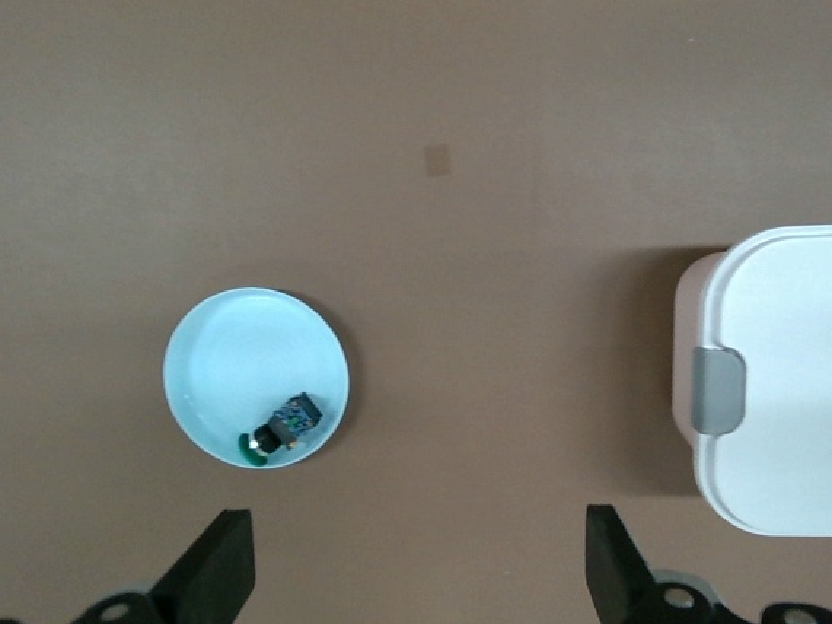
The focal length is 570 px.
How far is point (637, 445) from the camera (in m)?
0.574
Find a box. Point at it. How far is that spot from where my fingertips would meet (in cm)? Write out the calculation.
Where the fingertips would meet: at (423, 518), depth ≈ 16.4 cm
Box: at (810, 381), depth ≈ 41.1 cm
Ahead = object depth - fingertip depth = 41.1 - 16.4 = 24.7 cm
Right of the fingertips ≈ 26.9 cm
Down from the fingertips ≈ -0.6 cm
Distance = √(ahead² + right² + down²) = √(24.7² + 26.9² + (-0.6)²) = 36.5 cm
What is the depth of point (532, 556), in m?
0.593
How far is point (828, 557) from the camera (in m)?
0.579
